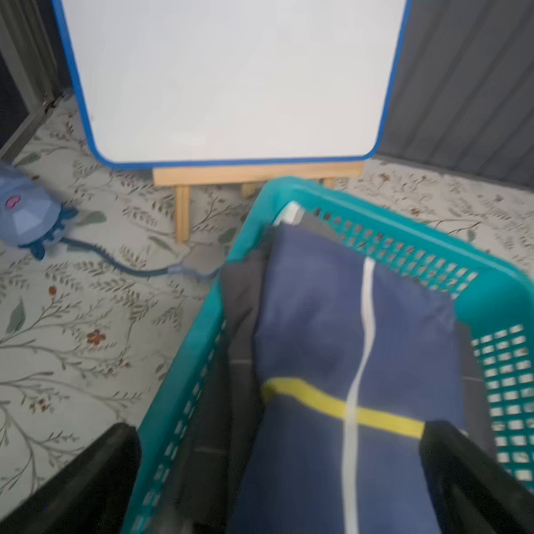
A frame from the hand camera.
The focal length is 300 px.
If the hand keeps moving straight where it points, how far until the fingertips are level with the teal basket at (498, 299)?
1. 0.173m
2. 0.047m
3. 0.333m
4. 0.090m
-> 1
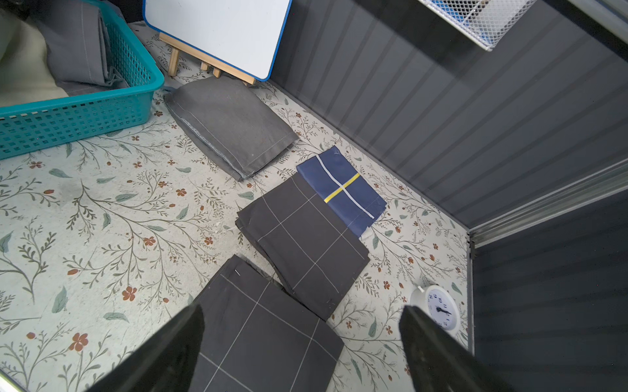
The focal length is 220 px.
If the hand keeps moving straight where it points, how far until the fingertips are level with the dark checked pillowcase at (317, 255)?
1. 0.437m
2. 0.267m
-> 2
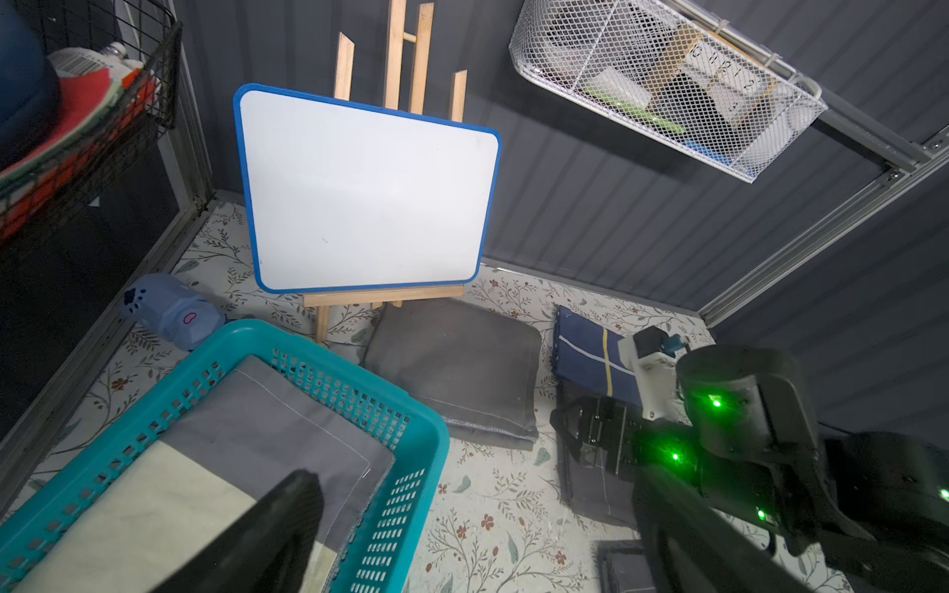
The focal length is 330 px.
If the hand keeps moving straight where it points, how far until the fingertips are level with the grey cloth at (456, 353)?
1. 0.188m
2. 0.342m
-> 2
